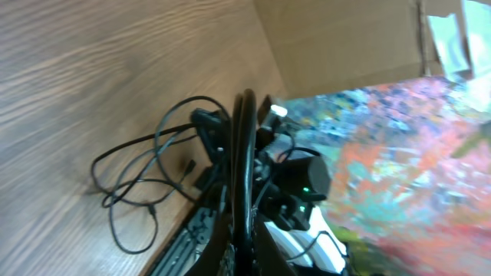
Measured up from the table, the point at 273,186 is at 221 mm.
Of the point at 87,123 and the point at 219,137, the point at 219,137 is higher.
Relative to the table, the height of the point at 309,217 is 246 mm.
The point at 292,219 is 233 mm above the table.
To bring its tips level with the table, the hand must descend 371 mm.
